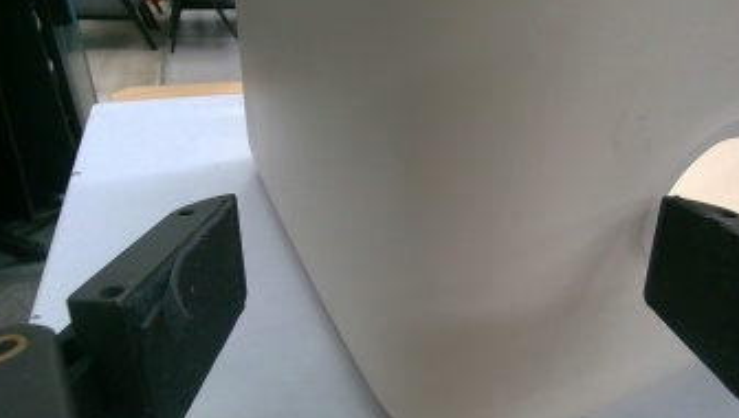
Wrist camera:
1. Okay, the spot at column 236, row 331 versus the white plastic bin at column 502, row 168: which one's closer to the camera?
white plastic bin at column 502, row 168
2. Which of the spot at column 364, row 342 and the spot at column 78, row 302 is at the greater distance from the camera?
spot at column 364, row 342
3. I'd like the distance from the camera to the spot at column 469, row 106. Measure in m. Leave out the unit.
0.09
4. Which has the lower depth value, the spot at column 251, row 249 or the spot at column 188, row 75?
spot at column 251, row 249
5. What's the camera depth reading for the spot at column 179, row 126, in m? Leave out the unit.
0.36
